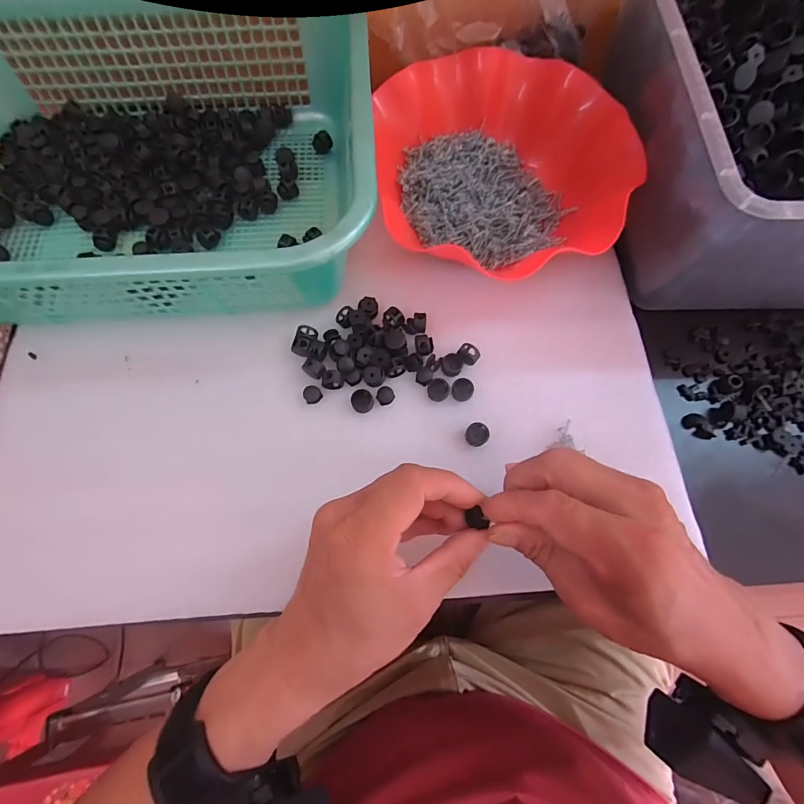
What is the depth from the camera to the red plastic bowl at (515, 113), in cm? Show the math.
Edge pixels: (375, 164), (645, 164)
True size across the line of sight ≈ 23.2 cm
Size in the image = 645 - 375 = 270 px
Focal length ≈ 410 px
Distance = focal length * true size / size in the image = 410 * 23.2 / 270 = 35.2 cm
